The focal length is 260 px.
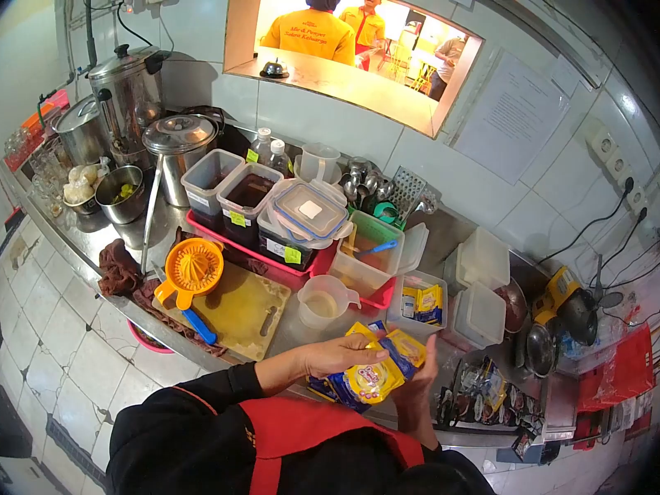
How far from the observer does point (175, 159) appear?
558mm

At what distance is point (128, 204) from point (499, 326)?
1.069 meters

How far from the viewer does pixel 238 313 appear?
0.532 meters

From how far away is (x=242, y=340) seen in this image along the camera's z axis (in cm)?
49.5

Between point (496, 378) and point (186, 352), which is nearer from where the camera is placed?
point (186, 352)

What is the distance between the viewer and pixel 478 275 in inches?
24.79

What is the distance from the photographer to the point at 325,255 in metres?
0.633

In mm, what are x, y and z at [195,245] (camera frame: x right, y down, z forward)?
(-315, -5, 538)

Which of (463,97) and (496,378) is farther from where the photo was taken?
(496,378)

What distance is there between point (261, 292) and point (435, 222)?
68.5cm

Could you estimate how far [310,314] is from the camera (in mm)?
540

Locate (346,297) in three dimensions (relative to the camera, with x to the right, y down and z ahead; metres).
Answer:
(0.035, 0.102, 0.520)

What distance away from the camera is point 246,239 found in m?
0.571

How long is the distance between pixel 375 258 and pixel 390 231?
0.088 metres

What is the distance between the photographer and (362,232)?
2.053 feet

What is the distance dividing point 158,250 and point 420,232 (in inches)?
26.81

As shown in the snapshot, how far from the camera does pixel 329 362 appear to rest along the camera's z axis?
30.0cm

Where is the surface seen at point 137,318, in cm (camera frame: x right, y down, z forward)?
(-43.9, 16.3, 44.5)

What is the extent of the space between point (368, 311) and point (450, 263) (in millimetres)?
319

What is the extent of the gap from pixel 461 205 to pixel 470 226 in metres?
0.070
